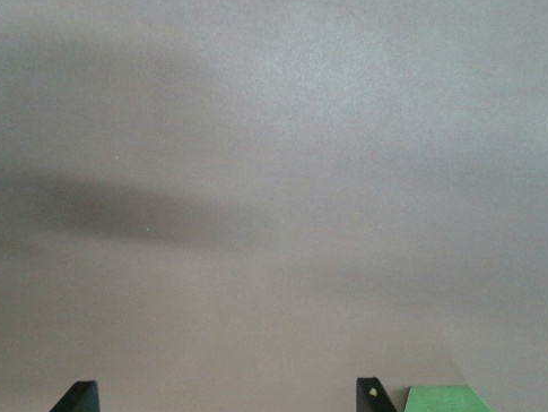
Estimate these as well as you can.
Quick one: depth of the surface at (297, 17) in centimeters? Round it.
29
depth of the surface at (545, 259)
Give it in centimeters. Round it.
38
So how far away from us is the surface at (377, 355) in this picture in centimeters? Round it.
38
